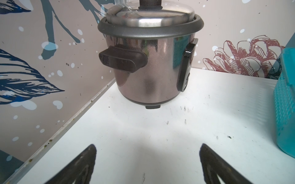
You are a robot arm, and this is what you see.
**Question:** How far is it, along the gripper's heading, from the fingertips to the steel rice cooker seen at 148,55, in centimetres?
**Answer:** 10.9 cm

